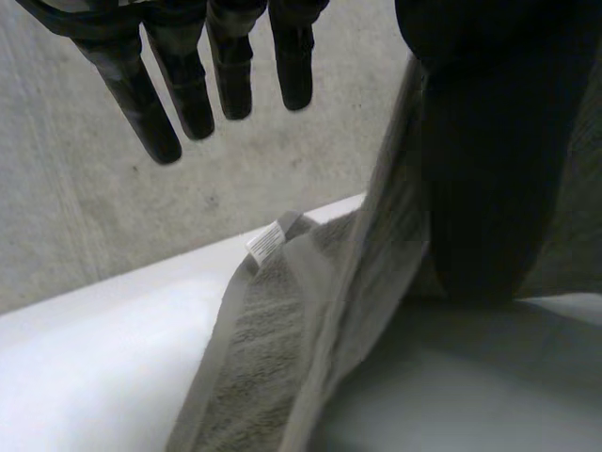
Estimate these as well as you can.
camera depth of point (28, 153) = 49 cm
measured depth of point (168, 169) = 61 cm
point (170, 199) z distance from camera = 61 cm
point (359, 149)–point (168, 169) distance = 47 cm
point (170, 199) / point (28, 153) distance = 20 cm
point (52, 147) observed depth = 50 cm
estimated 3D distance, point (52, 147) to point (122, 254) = 18 cm
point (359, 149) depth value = 90 cm
